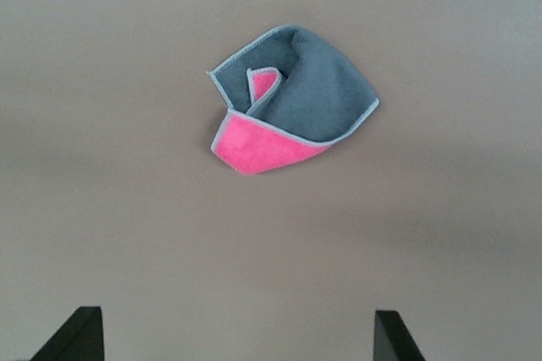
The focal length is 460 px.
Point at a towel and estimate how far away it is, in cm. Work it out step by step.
Pixel: (296, 95)
Opposite edges: (211, 148), (346, 58)
Size in pixels = sqrt((346 - 211)**2 + (148 - 58)**2) = 162 px
True size ~ 18.3 cm
Distance = focal length * true size / size in pixels = 460 * 18.3 / 162 = 52.0 cm
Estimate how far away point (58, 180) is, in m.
0.579
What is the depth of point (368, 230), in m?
0.583
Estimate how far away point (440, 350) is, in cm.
62.7
